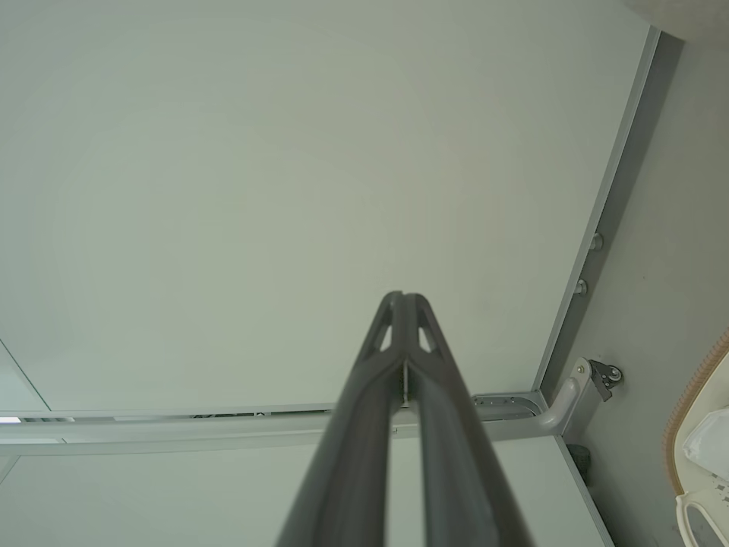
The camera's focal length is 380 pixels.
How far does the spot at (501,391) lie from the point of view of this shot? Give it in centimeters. Approximately 91.8 centimeters.
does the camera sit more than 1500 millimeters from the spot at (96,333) no
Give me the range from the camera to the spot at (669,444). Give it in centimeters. Somewhere near 39.7 centimeters.
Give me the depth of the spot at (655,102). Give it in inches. Its depth is about 23.2 inches.
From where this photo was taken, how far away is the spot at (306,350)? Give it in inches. The depth is 32.3 inches.
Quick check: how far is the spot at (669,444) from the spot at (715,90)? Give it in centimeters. Around 48.8 centimeters, point to point.
